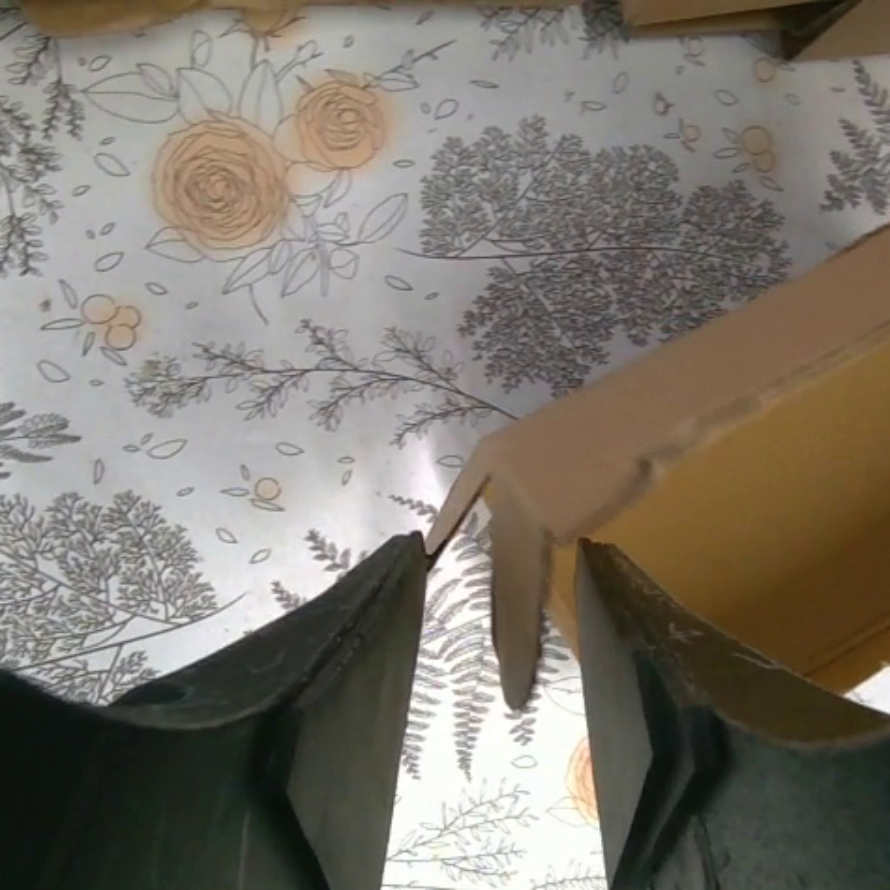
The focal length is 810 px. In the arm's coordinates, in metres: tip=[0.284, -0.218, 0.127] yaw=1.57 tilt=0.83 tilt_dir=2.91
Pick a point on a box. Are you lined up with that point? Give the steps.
Box: pixel (840, 463)
Going straight down, the gripper lands at: (410, 491)
Error right in the image ≈ 0.147 m
Error up in the image ≈ 0.008 m
Image right, in the arm's axes = (cos(yaw), sin(yaw)) = (cos(1.57), sin(1.57)) = (0.001, 1.000)
Image up, in the arm's axes = (-sin(yaw), cos(yaw)) = (-1.000, 0.001)
Move = error right × image right + error up × image up = 0.147 × (0.001, 1.000) + 0.008 × (-1.000, 0.001) = (-0.008, 0.147) m
Goal = tip + move = (0.284, -0.218) + (-0.008, 0.147) = (0.276, -0.071) m
Distance to move = √((-0.008)² + 0.147²) = 0.147 m
Lined up (within 0.02 m)? 0.147 ≥ 0.02, so no
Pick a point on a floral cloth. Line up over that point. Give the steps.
Floral cloth: pixel (150, 281)
Going straight down, the gripper lands at: (410, 491)
Error right in the image ≈ -0.078 m
Error up in the image ≈ 0.065 m
Image right, in the arm's axes = (cos(yaw), sin(yaw)) = (cos(1.57), sin(1.57)) = (0.001, 1.000)
Image up, in the arm's axes = (-sin(yaw), cos(yaw)) = (-1.000, 0.001)
Move = error right × image right + error up × image up = -0.078 × (0.001, 1.000) + 0.065 × (-1.000, 0.001) = (-0.065, -0.078) m
Goal = tip + move = (0.284, -0.218) + (-0.065, -0.078) = (0.219, -0.296) m
Distance to move = √((-0.065)² + (-0.078)²) = 0.102 m
Lined up to begin with (within 0.02 m)? 0.102 ≥ 0.02, so no
